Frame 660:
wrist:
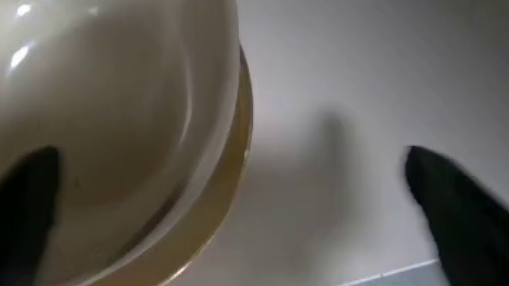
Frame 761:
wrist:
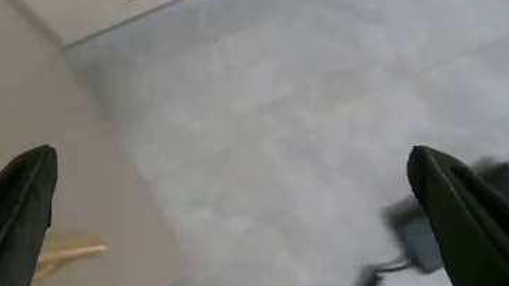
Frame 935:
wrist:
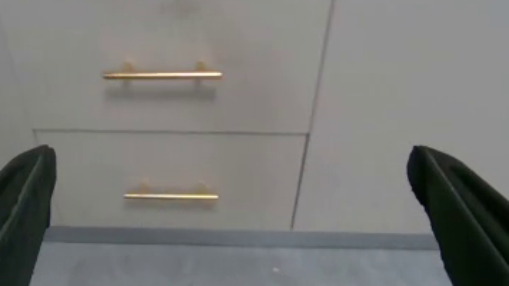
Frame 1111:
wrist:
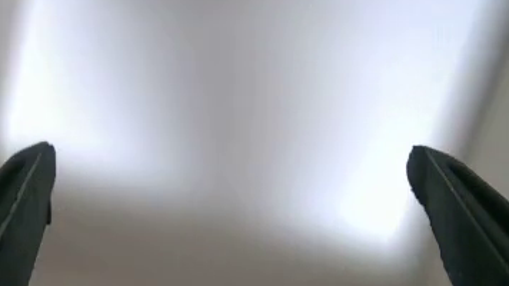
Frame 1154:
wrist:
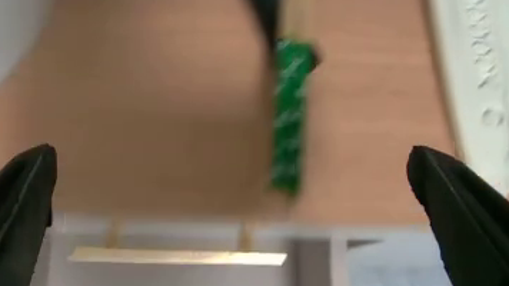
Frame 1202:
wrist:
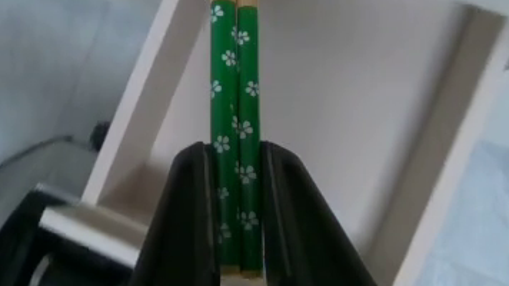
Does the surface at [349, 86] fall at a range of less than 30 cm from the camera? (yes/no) no
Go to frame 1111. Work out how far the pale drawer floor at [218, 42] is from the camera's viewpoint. It's about 32.8 cm away.
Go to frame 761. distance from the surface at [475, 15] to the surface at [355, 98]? Just about 24.5 cm.
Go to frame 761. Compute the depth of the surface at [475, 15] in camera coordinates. Roughly 82.8 cm.
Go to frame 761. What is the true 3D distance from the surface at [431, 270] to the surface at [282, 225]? About 23.1 cm.
